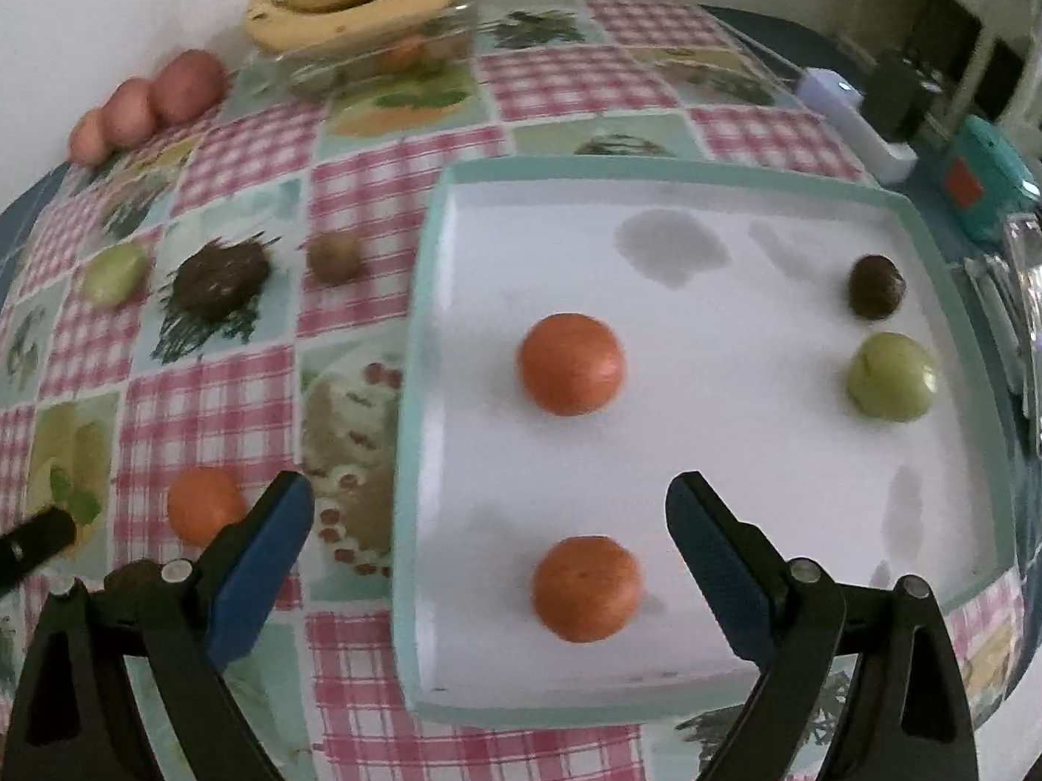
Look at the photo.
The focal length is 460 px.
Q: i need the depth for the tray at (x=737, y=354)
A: 183 mm
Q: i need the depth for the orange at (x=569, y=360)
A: 155 mm
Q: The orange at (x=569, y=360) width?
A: 37 mm
